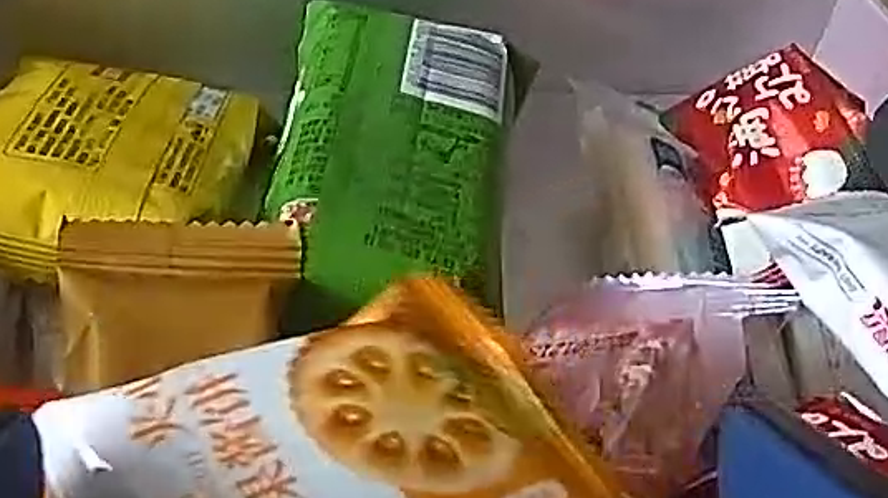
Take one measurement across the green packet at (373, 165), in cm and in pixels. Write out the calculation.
Actual size: about 4.3 cm
Endpoints: (276, 157), (499, 176)
Apparent size = sqrt((499 - 276)^2 + (176 - 157)^2) = 224 px
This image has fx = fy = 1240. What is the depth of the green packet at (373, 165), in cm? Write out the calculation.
Distance = focal length * actual size / apparent size = 1240 * 4.3 / 224 = 23.8 cm
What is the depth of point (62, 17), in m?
0.28
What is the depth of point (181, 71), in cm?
29.7
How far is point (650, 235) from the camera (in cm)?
26.3
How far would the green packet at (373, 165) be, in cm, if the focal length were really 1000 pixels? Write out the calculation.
Distance = focal length * actual size / apparent size = 1000 * 4.3 / 224 = 19.2 cm
